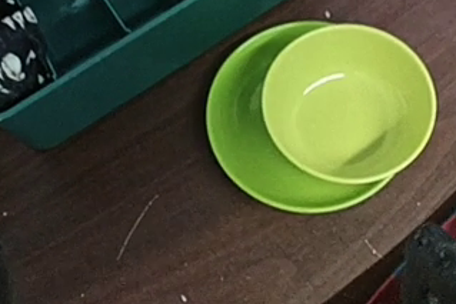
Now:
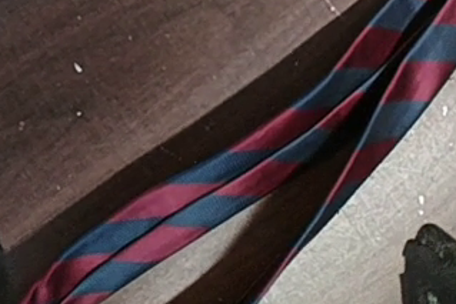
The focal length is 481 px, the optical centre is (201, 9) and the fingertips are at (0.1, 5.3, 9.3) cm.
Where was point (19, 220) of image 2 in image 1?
out of view
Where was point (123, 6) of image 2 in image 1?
[217, 256]
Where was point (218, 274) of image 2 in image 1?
out of view
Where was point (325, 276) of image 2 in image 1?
out of view
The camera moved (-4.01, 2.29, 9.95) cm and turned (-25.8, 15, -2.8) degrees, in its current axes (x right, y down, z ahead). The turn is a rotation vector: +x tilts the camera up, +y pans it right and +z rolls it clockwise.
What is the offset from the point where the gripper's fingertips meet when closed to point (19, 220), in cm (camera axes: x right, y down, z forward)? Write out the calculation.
Same point in image 1: out of view, so can't triangulate
Depth ≈ 20.4 cm
Right of the camera ≈ -8.7 cm
Down from the camera ≈ 10.1 cm
From the fingertips = (right, down, depth) - fingertips = (-8.7, 10.1, 20.4) - (0.1, 5.3, 9.3) = (-8.8, 4.8, 11.1) cm
Between the fingers? no
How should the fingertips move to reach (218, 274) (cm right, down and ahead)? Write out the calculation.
Same point in image 1: out of view, so can't triangulate
Depth ≈ 21.0 cm
Right of the camera ≈ 0.9 cm
Down from the camera ≈ 12.9 cm
From the fingertips = (right, down, depth) - fingertips = (0.9, 12.9, 21.0) - (0.1, 5.3, 9.3) = (0.8, 7.6, 11.7) cm
Between the fingers? no
